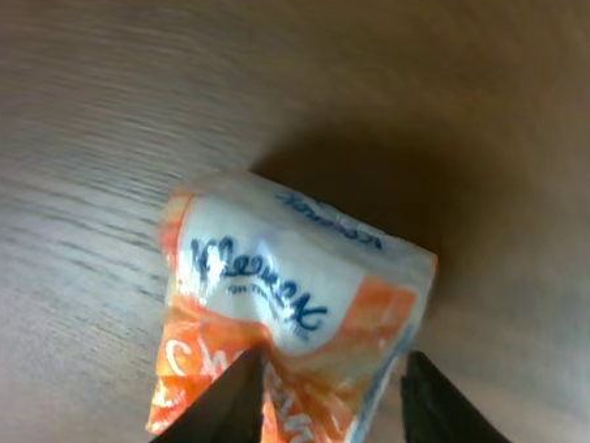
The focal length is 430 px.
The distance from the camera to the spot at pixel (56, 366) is 17.2 cm.
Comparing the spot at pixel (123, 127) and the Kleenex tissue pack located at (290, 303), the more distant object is the spot at pixel (123, 127).
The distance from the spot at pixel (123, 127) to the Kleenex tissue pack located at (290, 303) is 7.3 cm.
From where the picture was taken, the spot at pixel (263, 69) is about 9.6 cm away.
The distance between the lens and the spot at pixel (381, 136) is 9.0 cm.
